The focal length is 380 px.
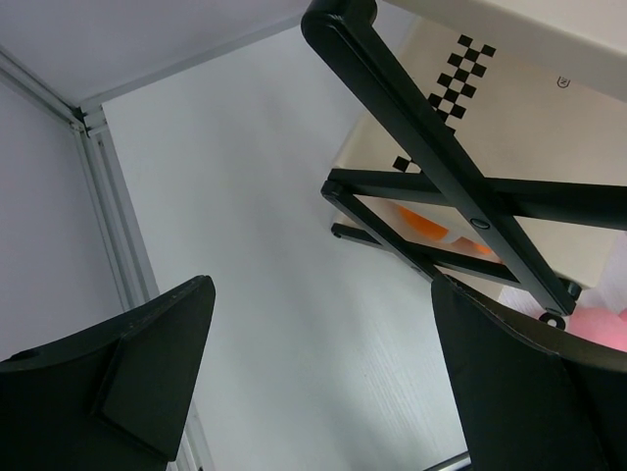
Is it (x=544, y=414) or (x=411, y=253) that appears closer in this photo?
(x=544, y=414)

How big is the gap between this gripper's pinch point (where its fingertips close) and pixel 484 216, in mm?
129

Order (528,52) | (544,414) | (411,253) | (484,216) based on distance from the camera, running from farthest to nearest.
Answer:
(411,253)
(484,216)
(528,52)
(544,414)

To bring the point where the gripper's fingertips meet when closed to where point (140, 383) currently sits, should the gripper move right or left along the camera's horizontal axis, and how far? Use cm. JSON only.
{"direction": "left", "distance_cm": 4.4}

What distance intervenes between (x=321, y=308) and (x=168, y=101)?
42.6 cm

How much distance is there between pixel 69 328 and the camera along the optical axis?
47.5cm

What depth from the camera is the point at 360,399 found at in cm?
51.7

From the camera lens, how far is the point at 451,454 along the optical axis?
0.49 m

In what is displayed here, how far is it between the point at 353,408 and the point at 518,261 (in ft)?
1.13

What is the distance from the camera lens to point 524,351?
0.263 feet

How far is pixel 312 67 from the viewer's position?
63.5 centimetres

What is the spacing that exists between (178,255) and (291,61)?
368mm

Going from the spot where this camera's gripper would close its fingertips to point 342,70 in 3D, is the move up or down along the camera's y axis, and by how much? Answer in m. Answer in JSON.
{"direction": "up", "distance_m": 0.091}

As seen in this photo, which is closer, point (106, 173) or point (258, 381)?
point (258, 381)

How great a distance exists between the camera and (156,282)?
574 millimetres

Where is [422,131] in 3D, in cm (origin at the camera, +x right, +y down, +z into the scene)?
(5.0, -5.0, 18.4)

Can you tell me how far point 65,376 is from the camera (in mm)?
66

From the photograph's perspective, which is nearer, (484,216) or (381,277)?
(484,216)

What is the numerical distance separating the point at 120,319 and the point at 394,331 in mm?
477

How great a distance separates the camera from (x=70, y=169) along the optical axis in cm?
61.2

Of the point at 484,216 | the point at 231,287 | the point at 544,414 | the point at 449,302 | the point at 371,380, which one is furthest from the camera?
the point at 231,287

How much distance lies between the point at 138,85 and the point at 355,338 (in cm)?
54.9

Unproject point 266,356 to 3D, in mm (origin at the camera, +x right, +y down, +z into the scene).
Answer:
(-73, 169, 538)

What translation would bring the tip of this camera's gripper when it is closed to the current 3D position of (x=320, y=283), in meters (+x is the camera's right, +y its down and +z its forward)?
(0.002, 0.049, 0.407)

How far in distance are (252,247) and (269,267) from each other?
0.04 m

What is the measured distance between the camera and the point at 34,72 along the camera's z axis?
1.905 feet

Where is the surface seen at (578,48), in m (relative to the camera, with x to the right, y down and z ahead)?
(0.098, -0.071, 0.143)
